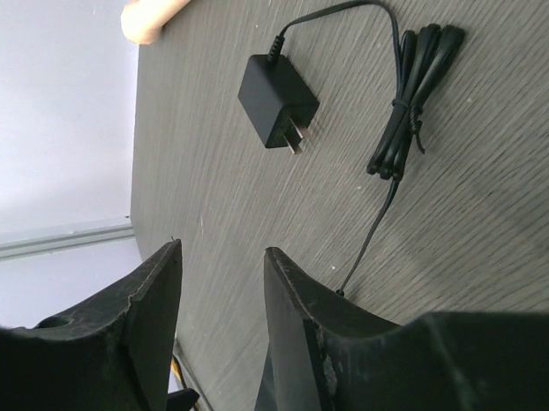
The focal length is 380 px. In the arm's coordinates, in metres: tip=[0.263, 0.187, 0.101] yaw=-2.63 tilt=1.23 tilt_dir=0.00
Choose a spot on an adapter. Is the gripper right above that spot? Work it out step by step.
Adapter: pixel (280, 101)
Where the gripper would land: (398, 220)
Offset right in the picture ~ -0.073 m
Offset up in the picture ~ 0.048 m
Picture right, in the arm's axes = (cos(yaw), sin(yaw)) = (cos(-2.63), sin(-2.63)) = (-0.872, -0.490)
Picture up, in the arm's axes = (-sin(yaw), cos(yaw)) = (0.490, -0.872)
Move = offset right * picture right + offset up * picture up = -0.073 * (-0.872, -0.490) + 0.048 * (0.490, -0.872) = (0.087, -0.006) m
Goal = tip + move = (0.263, 0.187) + (0.087, -0.006) = (0.350, 0.181) m
Length of the move = sqrt(0.087**2 + (-0.006)**2) = 0.087 m
Lined up (within 0.02 m)? 0.087 >= 0.02, so no
